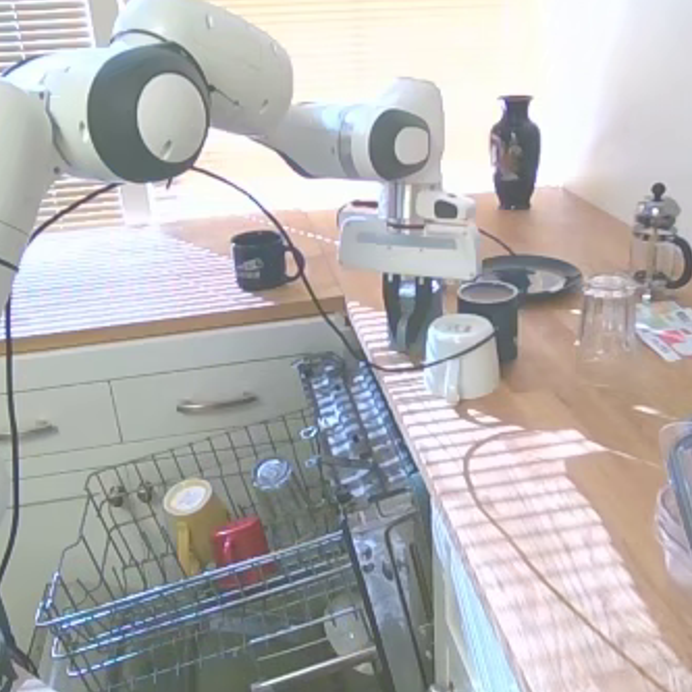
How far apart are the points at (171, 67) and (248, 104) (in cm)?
15.0
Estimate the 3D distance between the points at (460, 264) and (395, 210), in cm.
11.1
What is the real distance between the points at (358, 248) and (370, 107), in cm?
21.5
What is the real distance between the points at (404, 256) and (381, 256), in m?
0.033
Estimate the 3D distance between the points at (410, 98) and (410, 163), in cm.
8.6
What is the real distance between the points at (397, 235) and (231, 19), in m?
0.423
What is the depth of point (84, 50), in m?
0.650
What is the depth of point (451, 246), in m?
1.071
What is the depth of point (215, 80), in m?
0.728
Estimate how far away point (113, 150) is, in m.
0.618
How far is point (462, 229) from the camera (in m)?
1.051
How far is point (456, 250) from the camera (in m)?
1.068
